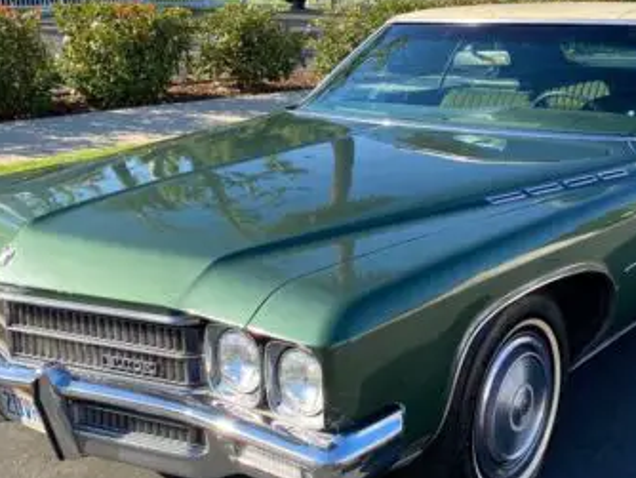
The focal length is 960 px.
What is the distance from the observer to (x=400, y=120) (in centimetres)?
400

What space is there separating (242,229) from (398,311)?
0.57m

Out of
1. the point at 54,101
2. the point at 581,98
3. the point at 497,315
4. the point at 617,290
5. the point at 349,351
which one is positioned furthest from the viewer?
the point at 54,101

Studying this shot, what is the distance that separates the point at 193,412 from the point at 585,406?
191 cm

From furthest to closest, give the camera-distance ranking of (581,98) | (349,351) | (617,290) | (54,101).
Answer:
1. (54,101)
2. (581,98)
3. (617,290)
4. (349,351)

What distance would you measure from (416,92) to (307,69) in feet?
29.7

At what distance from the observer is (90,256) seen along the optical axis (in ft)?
8.75

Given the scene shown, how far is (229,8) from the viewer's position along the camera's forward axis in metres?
11.5

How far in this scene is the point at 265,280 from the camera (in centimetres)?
240

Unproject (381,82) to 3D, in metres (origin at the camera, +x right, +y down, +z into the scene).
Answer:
(0.29, -0.71, 4.33)

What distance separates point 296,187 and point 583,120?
133 cm

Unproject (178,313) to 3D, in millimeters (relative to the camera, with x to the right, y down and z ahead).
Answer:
(-345, 183, 2440)

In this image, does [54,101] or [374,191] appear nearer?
[374,191]

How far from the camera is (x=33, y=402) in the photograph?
272 centimetres

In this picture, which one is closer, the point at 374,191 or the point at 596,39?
the point at 374,191

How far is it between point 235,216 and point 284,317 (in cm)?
63

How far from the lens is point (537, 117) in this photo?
3.83 m

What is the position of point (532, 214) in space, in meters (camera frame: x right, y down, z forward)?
(0.66, -0.08, 2.92)

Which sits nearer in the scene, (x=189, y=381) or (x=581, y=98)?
(x=189, y=381)

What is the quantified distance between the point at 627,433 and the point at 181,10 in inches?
316

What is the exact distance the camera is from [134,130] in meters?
8.82

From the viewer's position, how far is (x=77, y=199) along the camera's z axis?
310 centimetres

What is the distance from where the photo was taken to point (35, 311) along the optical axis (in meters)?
2.73
